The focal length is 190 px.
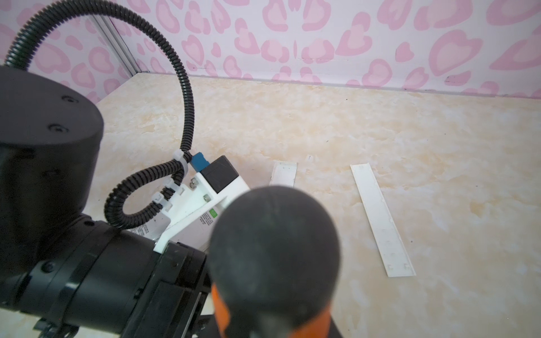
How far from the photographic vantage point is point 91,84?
0.60m

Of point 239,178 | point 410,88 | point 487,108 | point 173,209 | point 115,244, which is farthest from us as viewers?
point 410,88

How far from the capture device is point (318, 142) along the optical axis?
1.129ft

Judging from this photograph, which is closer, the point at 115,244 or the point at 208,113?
the point at 115,244

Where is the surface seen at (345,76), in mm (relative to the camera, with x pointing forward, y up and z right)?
(455, 212, 183)

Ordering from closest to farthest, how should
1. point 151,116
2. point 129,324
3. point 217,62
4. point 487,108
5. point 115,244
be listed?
point 129,324 < point 115,244 < point 487,108 < point 151,116 < point 217,62

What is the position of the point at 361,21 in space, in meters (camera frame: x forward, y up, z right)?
(0.374, 0.275, 0.183)

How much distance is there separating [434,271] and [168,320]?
26.2 cm

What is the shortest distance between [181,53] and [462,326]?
0.77 metres

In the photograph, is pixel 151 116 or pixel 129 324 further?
pixel 151 116

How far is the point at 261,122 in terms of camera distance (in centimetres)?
40.1

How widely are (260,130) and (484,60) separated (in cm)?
43.2

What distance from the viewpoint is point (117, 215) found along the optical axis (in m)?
0.13

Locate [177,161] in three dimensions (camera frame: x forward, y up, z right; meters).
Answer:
(0.166, 0.007, -0.080)

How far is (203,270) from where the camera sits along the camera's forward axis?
0.440 feet

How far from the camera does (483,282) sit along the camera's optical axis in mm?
198

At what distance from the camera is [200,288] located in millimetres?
132

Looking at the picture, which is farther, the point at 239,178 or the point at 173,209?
the point at 239,178

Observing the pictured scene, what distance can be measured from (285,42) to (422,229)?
1.444 ft

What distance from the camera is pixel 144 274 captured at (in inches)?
4.70

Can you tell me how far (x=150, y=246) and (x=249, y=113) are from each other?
33.5cm

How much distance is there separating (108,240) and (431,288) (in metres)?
0.30

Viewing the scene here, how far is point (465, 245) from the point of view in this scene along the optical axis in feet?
0.72
